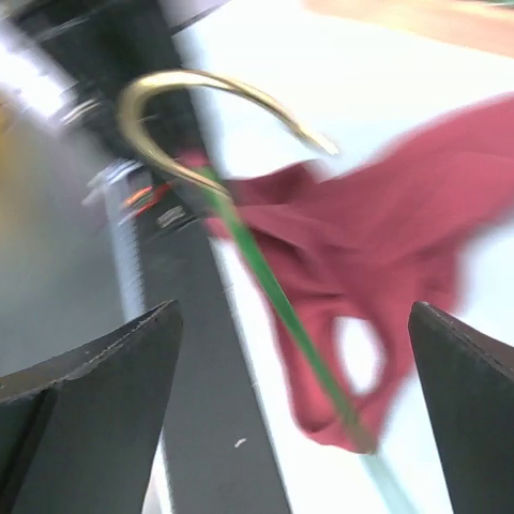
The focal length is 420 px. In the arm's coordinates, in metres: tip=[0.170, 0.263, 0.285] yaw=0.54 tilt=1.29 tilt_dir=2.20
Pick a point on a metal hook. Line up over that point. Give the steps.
Metal hook: at (148, 86)
Going straight down, the gripper lands at: (384, 380)
Gap right in the picture ~ -0.070 m
Gap up in the picture ~ 0.112 m
Picture right, in the arm's axes = (cos(yaw), sin(yaw)) = (cos(0.54), sin(0.54)) = (0.858, 0.514)
Picture up, in the arm's axes = (-sin(yaw), cos(yaw)) = (-0.514, 0.858)
Move = gap right * picture right + gap up * picture up = -0.070 * (0.858, 0.514) + 0.112 * (-0.514, 0.858) = (-0.118, 0.060) m
Target = tip + move = (0.170, 0.263) + (-0.118, 0.060) = (0.052, 0.323) m
Length of the move = sqrt((-0.118)**2 + 0.060**2) = 0.132 m
Lined up to begin with (within 0.02 m)? 0.132 >= 0.02, so no
